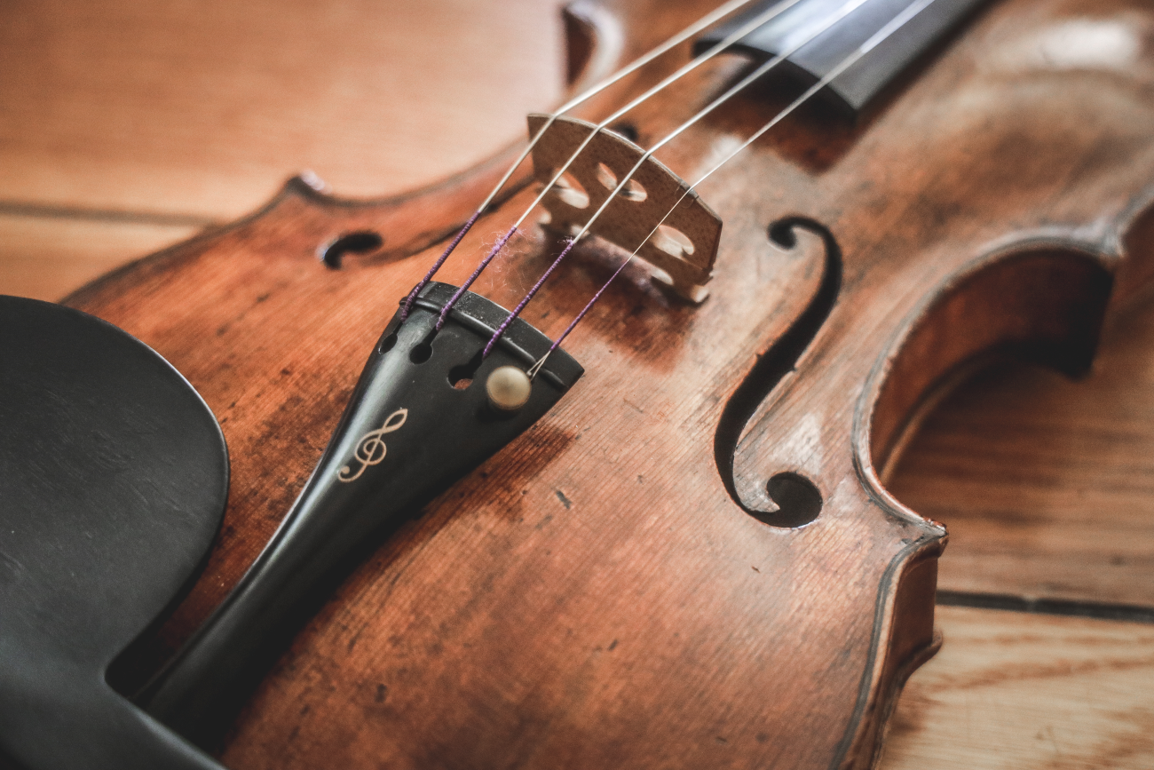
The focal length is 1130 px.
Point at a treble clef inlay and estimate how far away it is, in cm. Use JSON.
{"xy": [373, 446], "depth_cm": 19.1}
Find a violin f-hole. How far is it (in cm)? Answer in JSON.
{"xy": [762, 384], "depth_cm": 22.4}
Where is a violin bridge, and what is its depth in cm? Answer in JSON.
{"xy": [630, 207], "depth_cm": 22.3}
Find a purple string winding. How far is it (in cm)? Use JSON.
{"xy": [526, 299], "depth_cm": 20.5}
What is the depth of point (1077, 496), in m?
0.270
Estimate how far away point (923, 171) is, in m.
0.266
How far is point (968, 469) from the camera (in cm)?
27.6
